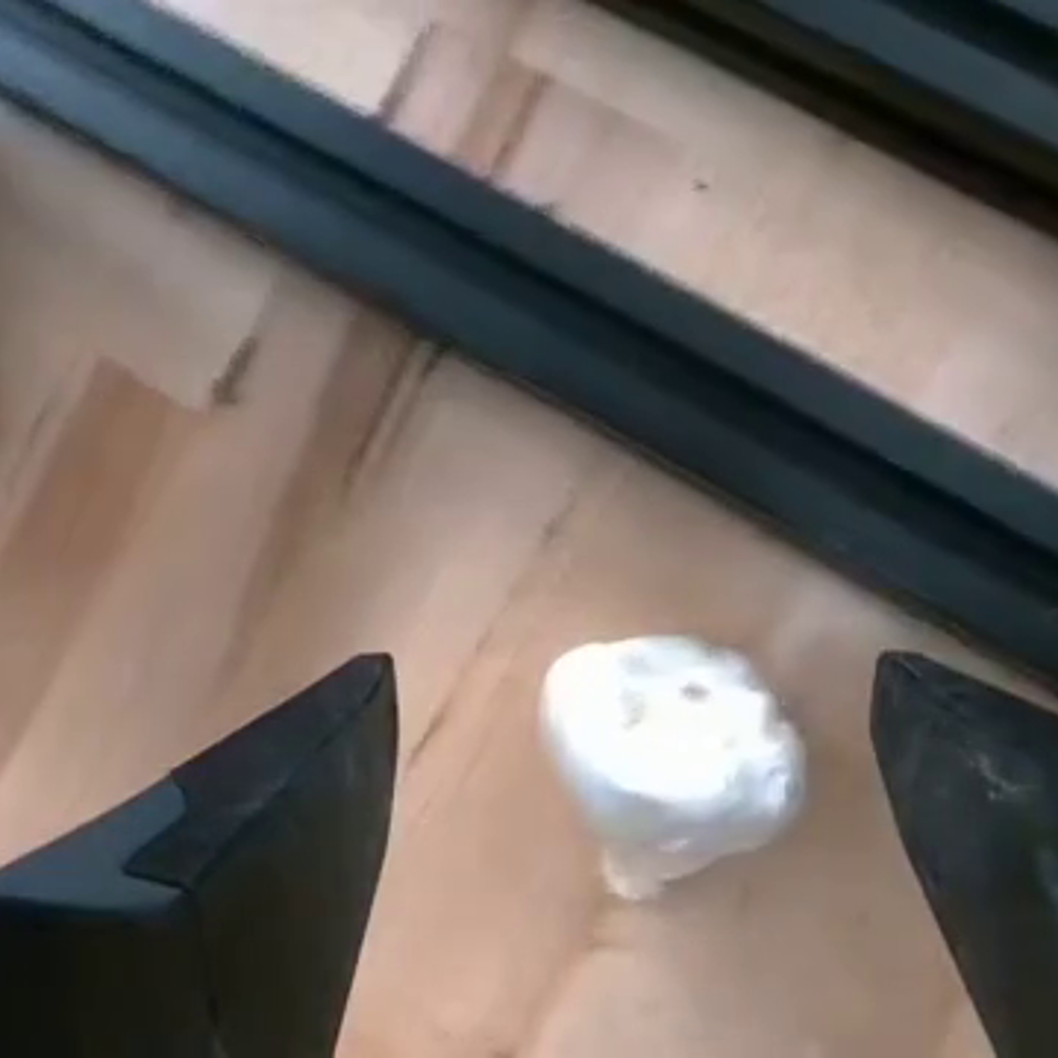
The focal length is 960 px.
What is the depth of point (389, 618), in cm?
14.4
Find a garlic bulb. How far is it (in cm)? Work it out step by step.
Position in the image: (671, 756)
Endpoints: (627, 637), (722, 855)
Apparent size = √((722 − 627)² + (855 − 637)²) = 238 px
Physical size ≈ 3.1 cm
Depth = focal length × physical size ÷ apparent size = 960 × 3.1 ÷ 238 = 12.5 cm
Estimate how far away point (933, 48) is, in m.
0.125
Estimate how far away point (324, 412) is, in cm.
14.6
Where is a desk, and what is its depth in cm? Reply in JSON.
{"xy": [195, 559], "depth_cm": 14.7}
